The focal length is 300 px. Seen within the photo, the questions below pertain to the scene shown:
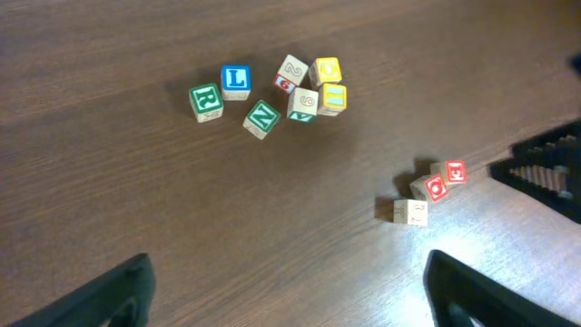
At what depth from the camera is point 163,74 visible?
1.125 ft

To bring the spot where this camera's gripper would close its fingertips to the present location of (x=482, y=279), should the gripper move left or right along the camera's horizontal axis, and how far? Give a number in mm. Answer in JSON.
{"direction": "right", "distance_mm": 48}

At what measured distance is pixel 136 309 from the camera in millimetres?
85

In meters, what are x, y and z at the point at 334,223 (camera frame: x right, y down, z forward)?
(0.054, 0.075, 0.369)

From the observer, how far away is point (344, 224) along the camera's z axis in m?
0.373

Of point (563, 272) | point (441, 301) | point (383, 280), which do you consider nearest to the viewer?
point (441, 301)

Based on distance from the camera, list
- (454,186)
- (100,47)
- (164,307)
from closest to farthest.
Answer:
(164,307), (100,47), (454,186)

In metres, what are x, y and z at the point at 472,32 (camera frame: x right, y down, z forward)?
(0.311, -0.226, 0.499)

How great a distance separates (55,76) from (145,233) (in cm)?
19.3

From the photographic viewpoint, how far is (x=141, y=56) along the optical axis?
33.9cm

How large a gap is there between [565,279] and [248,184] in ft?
1.702

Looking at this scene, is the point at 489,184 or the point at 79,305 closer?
the point at 79,305

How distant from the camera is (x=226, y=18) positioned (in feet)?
1.237

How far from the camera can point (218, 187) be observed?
338 mm

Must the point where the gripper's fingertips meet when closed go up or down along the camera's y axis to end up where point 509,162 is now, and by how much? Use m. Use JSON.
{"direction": "up", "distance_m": 0.036}

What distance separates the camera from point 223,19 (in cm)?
37.6

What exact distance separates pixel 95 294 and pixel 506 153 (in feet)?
1.855

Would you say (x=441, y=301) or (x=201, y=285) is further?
(x=201, y=285)

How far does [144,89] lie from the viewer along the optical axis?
334 millimetres

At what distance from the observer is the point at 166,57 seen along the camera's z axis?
0.347 metres

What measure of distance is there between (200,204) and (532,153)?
1.046 feet

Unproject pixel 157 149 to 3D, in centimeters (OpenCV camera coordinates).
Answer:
(-14.9, -1.7, 32.7)

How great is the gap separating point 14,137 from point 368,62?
42.8 cm

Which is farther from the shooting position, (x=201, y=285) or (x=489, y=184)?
(x=489, y=184)

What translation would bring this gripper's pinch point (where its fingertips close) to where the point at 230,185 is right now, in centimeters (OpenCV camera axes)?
(-7.0, -0.9, 24.7)

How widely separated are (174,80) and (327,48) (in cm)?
20.9

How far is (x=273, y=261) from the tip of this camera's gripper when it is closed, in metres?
0.258
